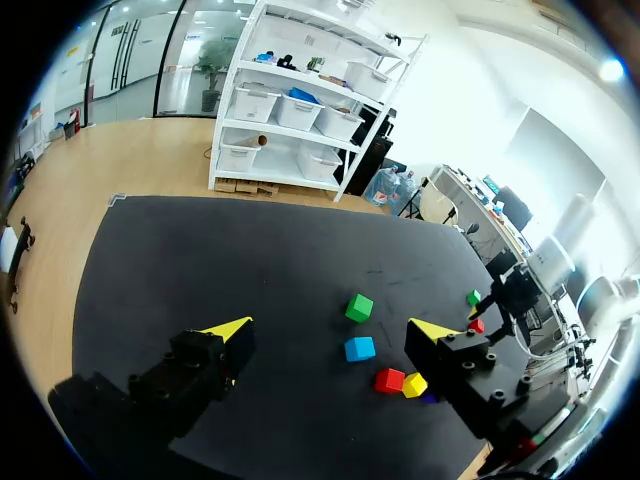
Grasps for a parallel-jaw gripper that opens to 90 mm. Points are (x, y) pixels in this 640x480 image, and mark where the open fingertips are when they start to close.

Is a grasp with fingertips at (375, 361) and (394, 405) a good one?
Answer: Yes

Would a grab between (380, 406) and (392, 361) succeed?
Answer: Yes

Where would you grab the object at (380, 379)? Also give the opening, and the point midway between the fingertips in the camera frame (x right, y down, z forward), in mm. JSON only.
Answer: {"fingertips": [[382, 401], [389, 365]], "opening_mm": 61, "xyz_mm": [83, 204, 253]}

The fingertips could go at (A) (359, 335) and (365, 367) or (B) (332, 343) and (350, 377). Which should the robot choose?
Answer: A

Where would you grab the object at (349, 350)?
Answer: [[335, 366], [370, 334]]

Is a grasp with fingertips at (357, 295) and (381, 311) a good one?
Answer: No

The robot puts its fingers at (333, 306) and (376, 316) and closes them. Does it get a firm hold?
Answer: Yes

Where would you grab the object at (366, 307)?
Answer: [[336, 302], [374, 320]]

